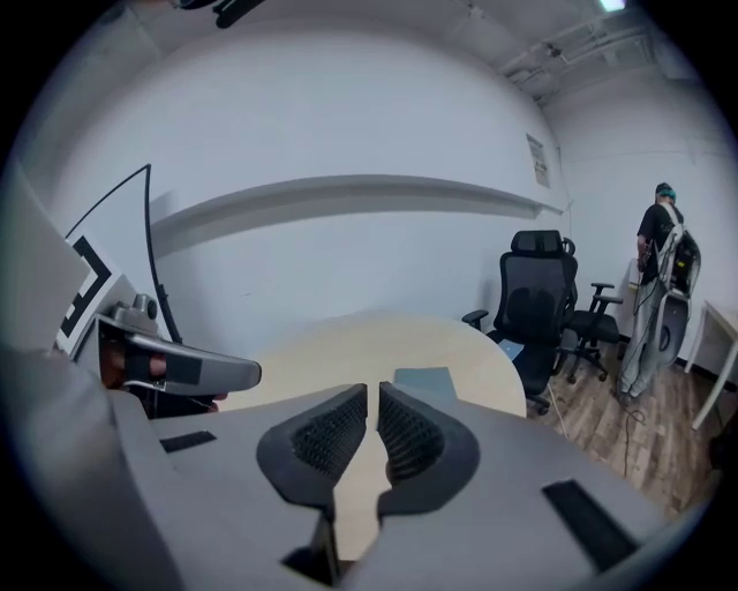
Question: which one closer to camera, the notebook at (426, 380) or the spot at pixel (314, 184)?
Answer: the notebook at (426, 380)

Question: In terms of depth, which comes first from the camera: the spot at pixel (278, 269) or the spot at pixel (383, 298)?
Answer: the spot at pixel (278, 269)

Question: Give me the depth of the spot at pixel (217, 324). A rough figure will do.
Answer: 40 inches

Question: Camera-to-spot at pixel (412, 182) range? A rough figure will do.
Answer: 43 inches

Question: How far into the scene is the spot at pixel (378, 368), counting from the camera? A rough figure will do.
Answer: 24 inches

Question: For this image, is the spot at pixel (316, 211) less than 70 inches away from the camera?
Answer: yes

